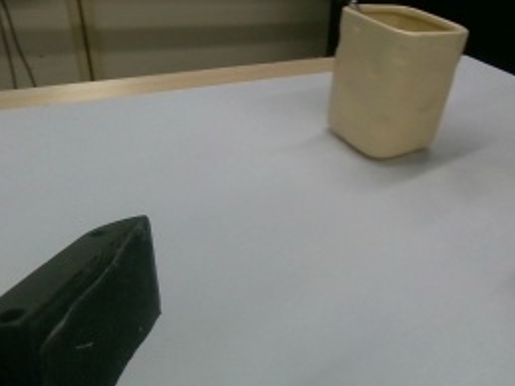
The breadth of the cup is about 10 centimetres.
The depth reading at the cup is 31 centimetres.
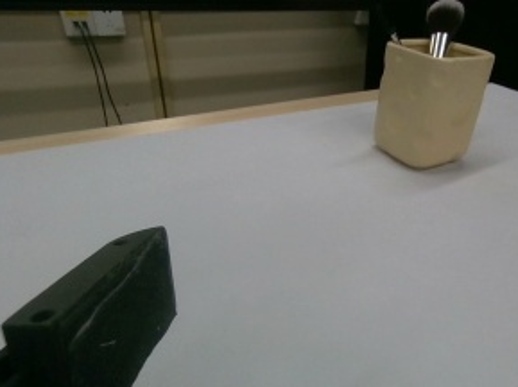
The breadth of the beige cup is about 10 centimetres.
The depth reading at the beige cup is 34 centimetres.
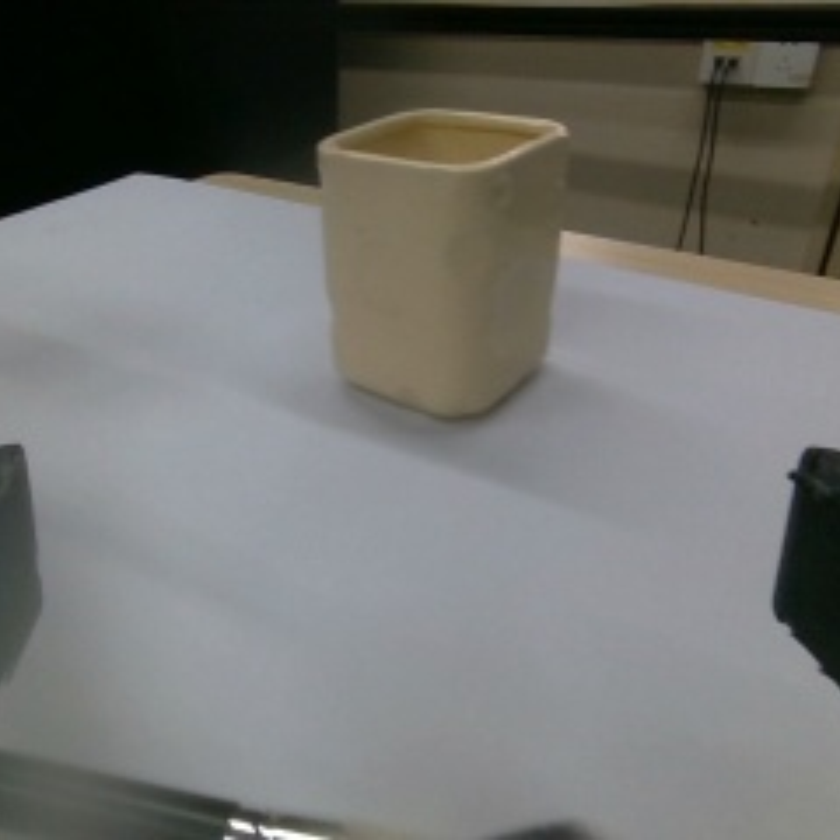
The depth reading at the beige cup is 26 centimetres.
